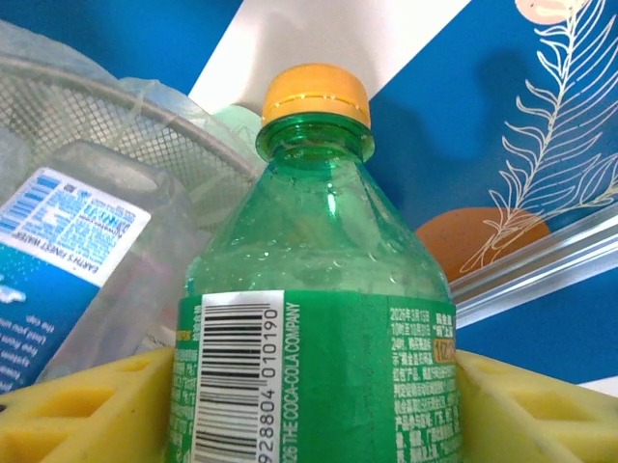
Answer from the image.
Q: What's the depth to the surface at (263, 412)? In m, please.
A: 0.064
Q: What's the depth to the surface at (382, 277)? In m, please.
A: 0.073
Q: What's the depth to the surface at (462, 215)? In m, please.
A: 0.398
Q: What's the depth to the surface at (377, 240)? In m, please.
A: 0.080
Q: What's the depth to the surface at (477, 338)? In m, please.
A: 0.457
